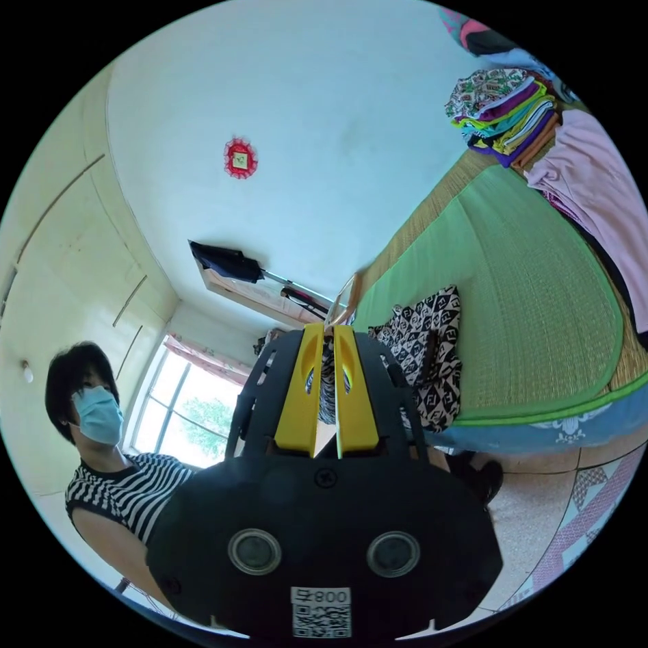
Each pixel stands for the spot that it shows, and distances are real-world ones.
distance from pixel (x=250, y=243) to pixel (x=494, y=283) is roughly 2.08 m
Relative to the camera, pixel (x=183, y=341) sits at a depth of 3.82 m.
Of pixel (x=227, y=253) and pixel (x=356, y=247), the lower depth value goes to pixel (x=356, y=247).
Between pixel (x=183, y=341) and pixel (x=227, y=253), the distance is 3.07 m.
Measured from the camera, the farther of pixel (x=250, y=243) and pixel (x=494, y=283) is pixel (x=250, y=243).
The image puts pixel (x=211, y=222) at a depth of 1.73 m.
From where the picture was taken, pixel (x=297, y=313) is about 3.12 m away.
